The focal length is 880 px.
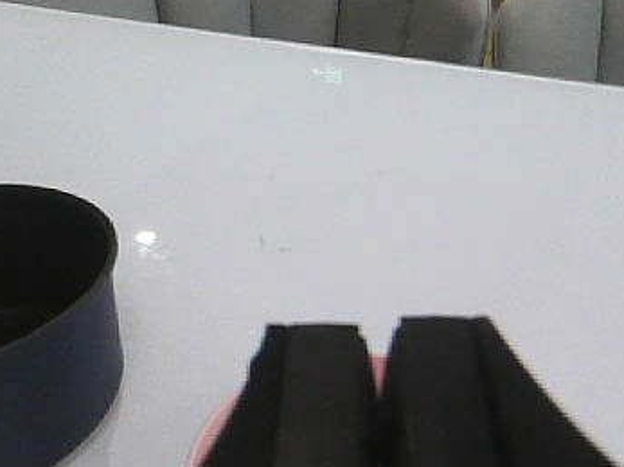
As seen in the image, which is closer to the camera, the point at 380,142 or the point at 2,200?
the point at 2,200

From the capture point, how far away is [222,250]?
618 millimetres

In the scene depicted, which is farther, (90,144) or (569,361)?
(90,144)

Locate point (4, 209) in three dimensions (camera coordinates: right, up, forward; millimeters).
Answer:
(-176, 15, 522)

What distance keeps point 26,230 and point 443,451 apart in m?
0.47

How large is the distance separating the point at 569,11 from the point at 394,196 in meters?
0.53

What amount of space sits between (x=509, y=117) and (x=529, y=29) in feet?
1.03

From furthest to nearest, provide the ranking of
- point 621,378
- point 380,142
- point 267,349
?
point 380,142 > point 621,378 > point 267,349

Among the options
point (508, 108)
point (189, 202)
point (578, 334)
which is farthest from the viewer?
point (508, 108)

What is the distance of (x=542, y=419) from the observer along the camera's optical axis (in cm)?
9.2

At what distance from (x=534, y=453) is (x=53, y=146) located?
0.73 m

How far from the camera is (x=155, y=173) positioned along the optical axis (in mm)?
719

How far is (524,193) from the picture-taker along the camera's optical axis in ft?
2.21

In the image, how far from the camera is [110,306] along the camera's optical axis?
0.46 m

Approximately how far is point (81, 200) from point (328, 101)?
0.38 metres

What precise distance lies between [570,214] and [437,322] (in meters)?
0.56

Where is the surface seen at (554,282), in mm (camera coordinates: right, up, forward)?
(157, -32, 572)

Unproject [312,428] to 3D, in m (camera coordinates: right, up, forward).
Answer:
(0.000, -0.020, 0.093)

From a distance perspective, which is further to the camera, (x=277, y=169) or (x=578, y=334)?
(x=277, y=169)

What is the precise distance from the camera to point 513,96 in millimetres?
837

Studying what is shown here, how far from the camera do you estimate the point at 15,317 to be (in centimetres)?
55.2

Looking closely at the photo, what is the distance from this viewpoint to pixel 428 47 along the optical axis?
1.14m

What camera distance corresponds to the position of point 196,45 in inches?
38.61
